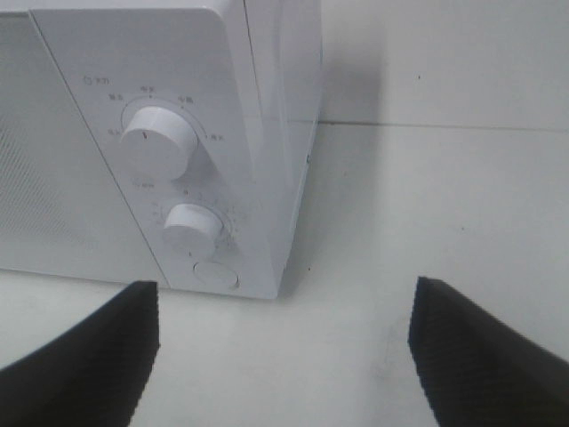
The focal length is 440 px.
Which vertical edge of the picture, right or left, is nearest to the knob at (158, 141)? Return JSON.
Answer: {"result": "left"}
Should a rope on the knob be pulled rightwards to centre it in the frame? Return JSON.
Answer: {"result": "yes"}
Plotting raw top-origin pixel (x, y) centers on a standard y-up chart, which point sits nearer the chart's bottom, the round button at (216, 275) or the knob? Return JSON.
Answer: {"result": "the knob"}
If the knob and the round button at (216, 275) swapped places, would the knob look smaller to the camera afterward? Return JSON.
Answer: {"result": "yes"}
